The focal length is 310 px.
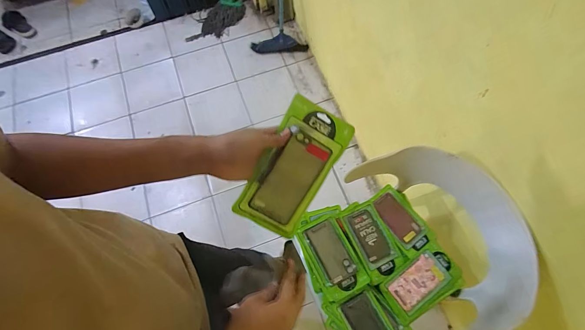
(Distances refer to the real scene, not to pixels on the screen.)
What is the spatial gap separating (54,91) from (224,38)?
0.91 metres

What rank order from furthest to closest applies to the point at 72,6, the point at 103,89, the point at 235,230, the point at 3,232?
the point at 72,6
the point at 103,89
the point at 235,230
the point at 3,232

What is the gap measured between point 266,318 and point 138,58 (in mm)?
1679

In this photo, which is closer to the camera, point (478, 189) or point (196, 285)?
point (196, 285)

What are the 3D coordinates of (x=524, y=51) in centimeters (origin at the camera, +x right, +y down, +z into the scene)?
(42.6, -20.9, 57.0)

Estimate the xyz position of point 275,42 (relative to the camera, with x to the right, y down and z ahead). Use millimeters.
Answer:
(-91, -667, 1688)

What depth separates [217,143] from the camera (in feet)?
1.39

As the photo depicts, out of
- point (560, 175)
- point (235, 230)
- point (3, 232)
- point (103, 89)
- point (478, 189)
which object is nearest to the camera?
point (3, 232)

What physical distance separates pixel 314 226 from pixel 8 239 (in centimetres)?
70.5

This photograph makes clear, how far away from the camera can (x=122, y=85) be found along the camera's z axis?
1651mm

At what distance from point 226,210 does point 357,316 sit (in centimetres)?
81.1

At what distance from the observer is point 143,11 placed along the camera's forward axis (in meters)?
1.72

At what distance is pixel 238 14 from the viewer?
70.15 inches

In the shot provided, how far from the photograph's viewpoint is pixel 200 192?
55.96 inches

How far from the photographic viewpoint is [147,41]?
5.551 ft

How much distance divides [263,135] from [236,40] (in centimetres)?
146.7

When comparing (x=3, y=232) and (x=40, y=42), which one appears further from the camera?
(x=40, y=42)

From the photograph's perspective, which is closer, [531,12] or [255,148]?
[255,148]

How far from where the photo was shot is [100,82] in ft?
5.34

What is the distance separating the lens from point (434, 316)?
126.5cm

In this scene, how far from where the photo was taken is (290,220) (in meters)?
0.49

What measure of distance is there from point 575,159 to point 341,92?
3.847 ft

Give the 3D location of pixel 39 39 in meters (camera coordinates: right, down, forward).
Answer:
(-1.353, -0.669, 1.662)
